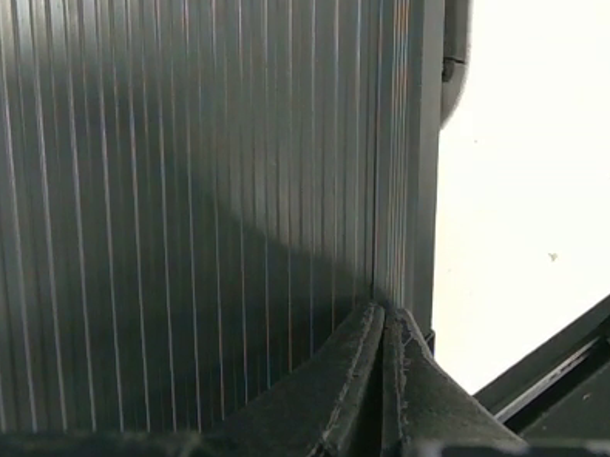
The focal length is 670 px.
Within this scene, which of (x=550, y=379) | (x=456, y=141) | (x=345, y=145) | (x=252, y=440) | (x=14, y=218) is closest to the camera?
(x=252, y=440)

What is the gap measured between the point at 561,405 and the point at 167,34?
0.886ft

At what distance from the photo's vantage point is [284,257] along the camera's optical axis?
0.147 metres

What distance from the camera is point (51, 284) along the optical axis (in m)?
0.132

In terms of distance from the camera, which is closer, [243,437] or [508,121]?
[243,437]

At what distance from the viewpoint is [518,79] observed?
0.889ft

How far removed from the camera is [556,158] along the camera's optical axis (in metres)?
0.287

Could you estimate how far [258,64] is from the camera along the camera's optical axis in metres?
0.139

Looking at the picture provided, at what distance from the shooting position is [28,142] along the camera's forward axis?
0.127m

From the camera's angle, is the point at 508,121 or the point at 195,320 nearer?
the point at 195,320

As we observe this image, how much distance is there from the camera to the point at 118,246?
5.32 inches

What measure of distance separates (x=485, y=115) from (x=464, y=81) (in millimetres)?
18

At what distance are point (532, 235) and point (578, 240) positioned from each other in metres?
0.029

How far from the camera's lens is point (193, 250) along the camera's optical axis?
0.140 metres

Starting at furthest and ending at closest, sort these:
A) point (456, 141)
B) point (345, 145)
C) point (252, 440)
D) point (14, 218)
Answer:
point (456, 141) → point (345, 145) → point (14, 218) → point (252, 440)

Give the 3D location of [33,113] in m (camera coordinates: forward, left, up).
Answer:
(0.126, 0.047, 0.020)

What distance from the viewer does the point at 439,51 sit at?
0.155m

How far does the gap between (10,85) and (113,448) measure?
10.5 centimetres

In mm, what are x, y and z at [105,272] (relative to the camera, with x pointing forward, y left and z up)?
(135, 37, -9)

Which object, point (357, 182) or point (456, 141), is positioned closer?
point (357, 182)

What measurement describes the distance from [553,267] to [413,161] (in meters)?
0.172

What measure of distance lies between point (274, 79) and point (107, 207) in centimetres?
4.1

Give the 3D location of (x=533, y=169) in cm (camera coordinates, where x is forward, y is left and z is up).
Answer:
(28.3, -10.0, 2.6)
